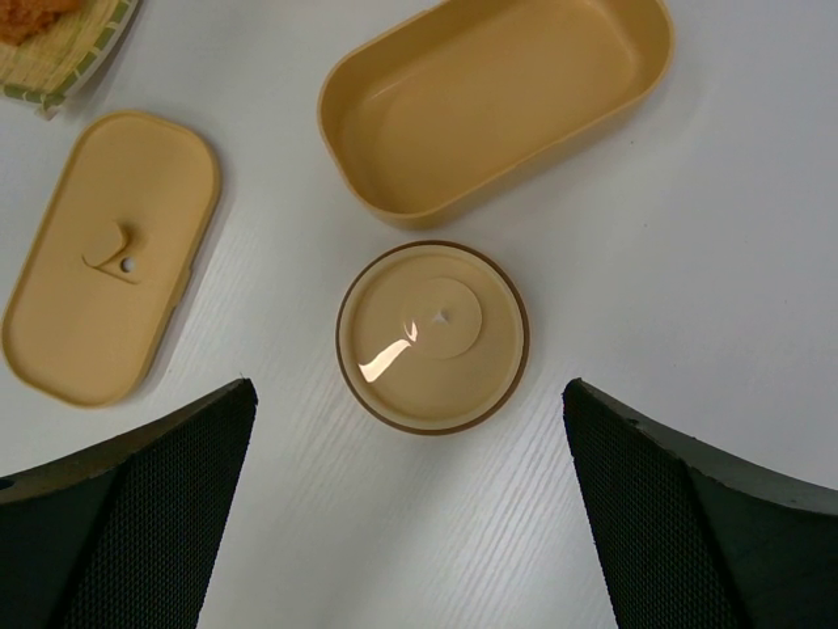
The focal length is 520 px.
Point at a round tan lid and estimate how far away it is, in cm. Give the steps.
Location: (432, 320)
Opposite edges: (432, 241), (432, 433)
Apparent size = 433 - 241 = 192 px
Actual size ~ 10.9 cm
Distance from the camera = focal length * actual size / apparent size = 520 * 10.9 / 192 = 29.5 cm
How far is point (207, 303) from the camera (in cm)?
32.0
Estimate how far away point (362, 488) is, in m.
0.30
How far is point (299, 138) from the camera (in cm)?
32.1
